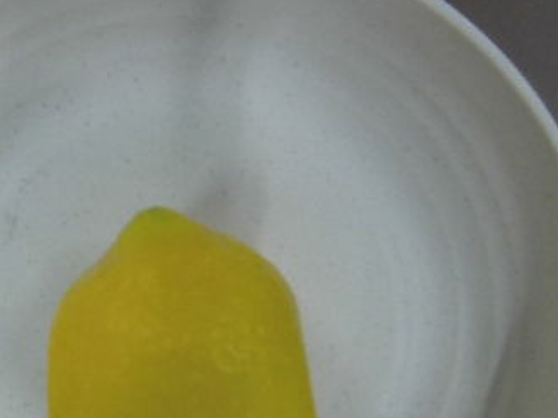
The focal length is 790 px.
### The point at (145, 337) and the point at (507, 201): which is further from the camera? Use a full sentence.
Of the point at (145, 337) and the point at (507, 201), the camera is farther from the point at (507, 201).

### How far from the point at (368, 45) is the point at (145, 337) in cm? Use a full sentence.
A string stretched from the point at (145, 337) to the point at (368, 45) would measure 8.5 centimetres.

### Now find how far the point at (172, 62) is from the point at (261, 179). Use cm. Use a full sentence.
As the crow flies, the point at (261, 179) to the point at (172, 62) is 3.6 centimetres.

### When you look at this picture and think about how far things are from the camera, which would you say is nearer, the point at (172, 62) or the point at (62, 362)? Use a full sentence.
In the comparison between the point at (172, 62) and the point at (62, 362), the closer to the camera is the point at (62, 362).

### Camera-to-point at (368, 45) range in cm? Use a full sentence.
The estimated depth of the point at (368, 45) from the camera is 18.4 centimetres.

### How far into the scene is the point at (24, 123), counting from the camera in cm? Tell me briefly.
The depth of the point at (24, 123) is 18.7 centimetres.

